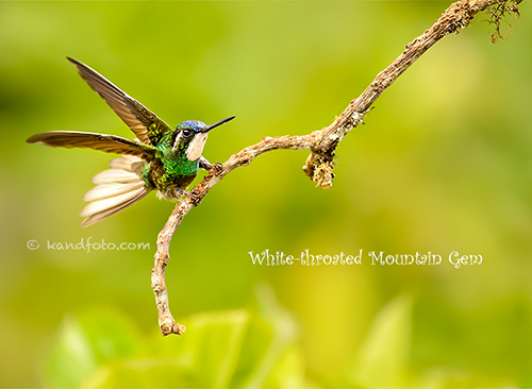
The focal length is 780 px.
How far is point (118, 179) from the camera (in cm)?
35.3
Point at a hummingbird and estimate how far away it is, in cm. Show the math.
Pixel: (137, 154)
Endpoints: (29, 137), (210, 167)
Size in the image = √((210 - 29)² + (167 - 137)²) = 183 px
Real size ≈ 7.8 cm
Distance from the camera = focal length × real size / size in the image = 780 × 7.8 / 183 = 33.2 cm
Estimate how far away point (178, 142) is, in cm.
32.5
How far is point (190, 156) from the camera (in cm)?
32.3
